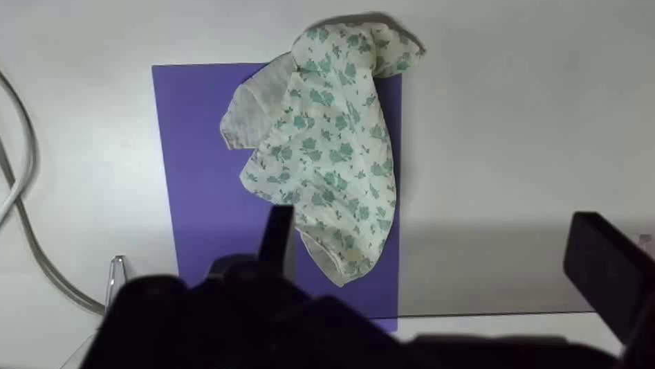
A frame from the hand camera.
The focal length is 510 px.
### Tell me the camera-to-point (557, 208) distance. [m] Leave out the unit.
0.566

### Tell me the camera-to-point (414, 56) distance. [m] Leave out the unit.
0.502

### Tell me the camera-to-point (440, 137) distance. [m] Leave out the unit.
0.540

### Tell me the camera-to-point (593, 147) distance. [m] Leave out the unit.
0.541

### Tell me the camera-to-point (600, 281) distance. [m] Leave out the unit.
0.140

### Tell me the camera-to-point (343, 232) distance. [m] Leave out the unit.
0.540

